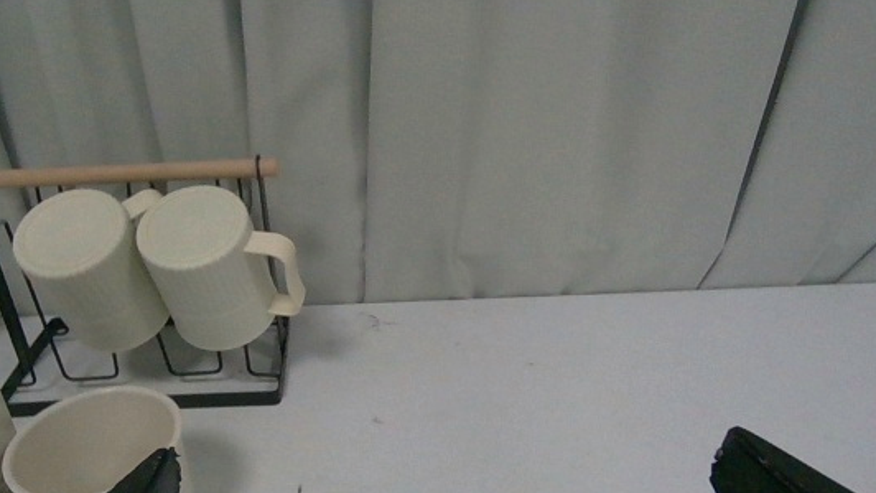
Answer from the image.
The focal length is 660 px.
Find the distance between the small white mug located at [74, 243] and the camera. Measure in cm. 41.9
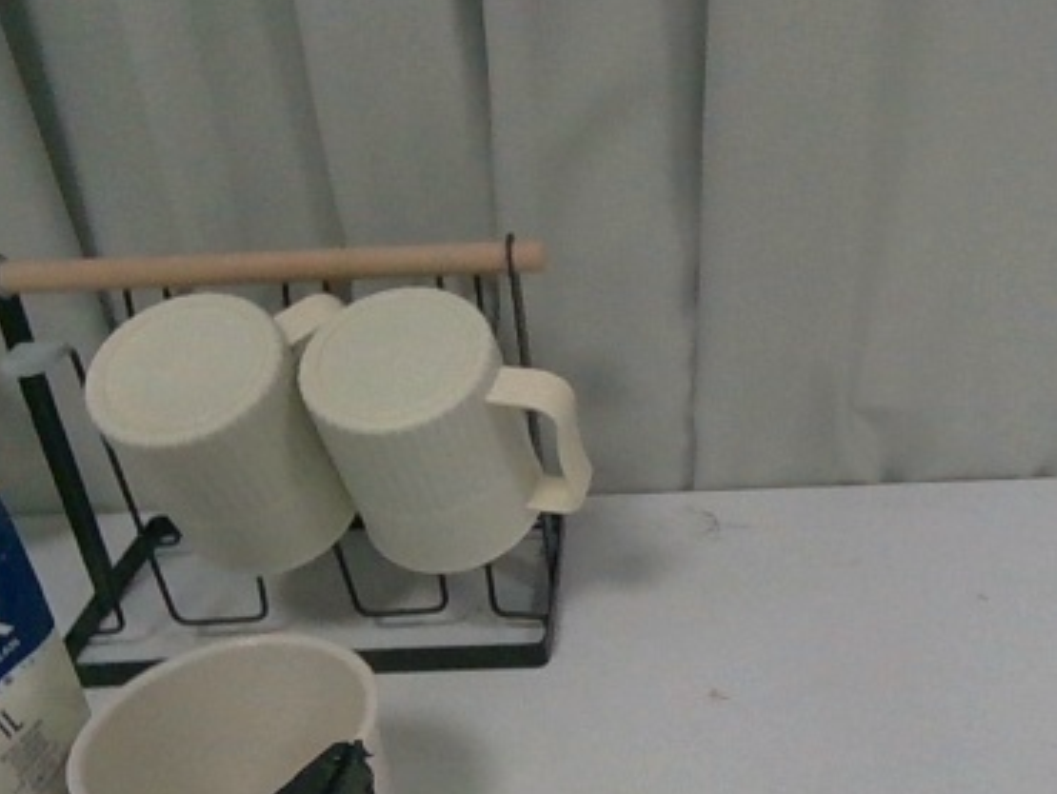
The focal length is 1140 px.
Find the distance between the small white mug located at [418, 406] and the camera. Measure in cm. 41.5
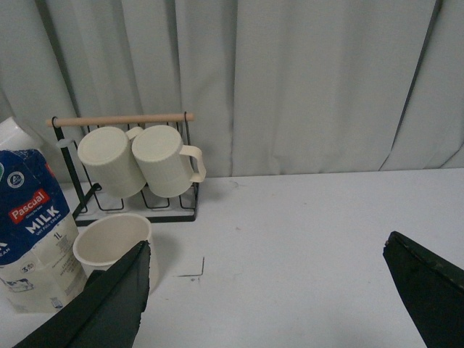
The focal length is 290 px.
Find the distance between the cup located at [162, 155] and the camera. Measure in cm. 41.5
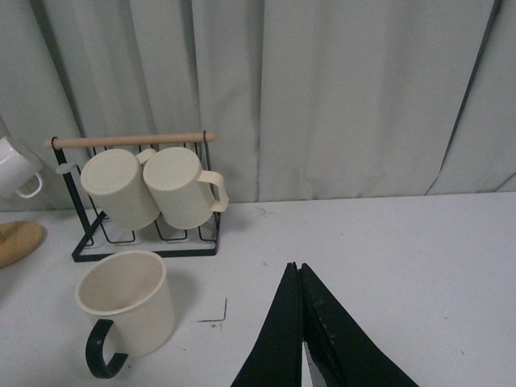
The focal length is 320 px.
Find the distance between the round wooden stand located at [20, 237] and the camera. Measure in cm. 53.5
